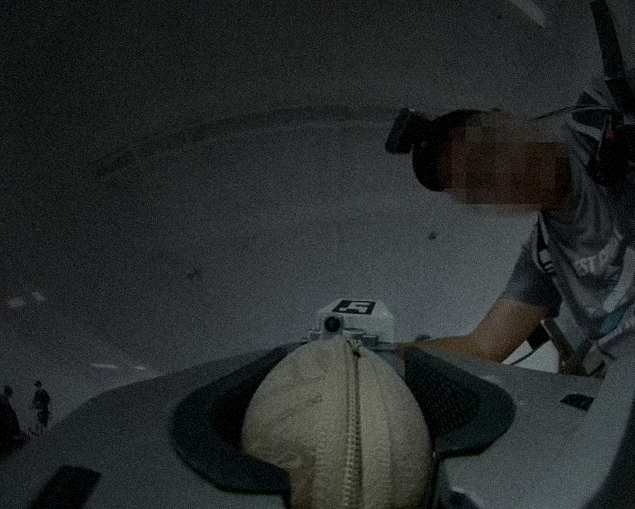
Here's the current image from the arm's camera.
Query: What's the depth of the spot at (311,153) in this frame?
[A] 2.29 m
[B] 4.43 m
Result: [A] 2.29 m
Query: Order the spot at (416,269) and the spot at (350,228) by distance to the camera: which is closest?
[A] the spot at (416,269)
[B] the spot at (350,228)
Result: [B] the spot at (350,228)
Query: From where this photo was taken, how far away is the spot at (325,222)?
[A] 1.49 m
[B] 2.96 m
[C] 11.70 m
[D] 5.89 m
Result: [B] 2.96 m
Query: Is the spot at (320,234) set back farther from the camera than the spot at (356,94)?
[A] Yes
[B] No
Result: [A] Yes
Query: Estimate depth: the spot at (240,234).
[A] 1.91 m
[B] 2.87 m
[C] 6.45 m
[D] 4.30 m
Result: [B] 2.87 m
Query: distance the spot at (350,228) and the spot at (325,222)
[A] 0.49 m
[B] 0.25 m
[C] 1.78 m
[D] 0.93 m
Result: [A] 0.49 m
